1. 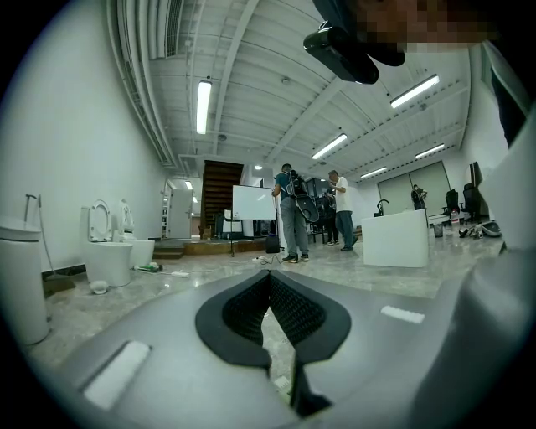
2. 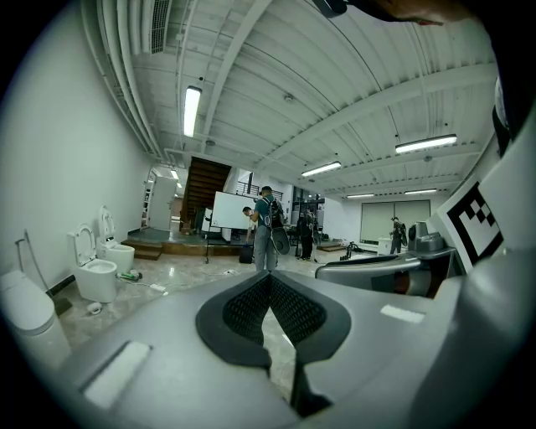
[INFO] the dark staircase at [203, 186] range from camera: 358cm
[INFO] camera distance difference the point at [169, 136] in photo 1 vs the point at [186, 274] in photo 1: 109cm
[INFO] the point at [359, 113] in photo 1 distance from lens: 196cm
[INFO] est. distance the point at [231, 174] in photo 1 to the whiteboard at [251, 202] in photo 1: 180cm
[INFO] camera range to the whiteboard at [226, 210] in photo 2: 272cm
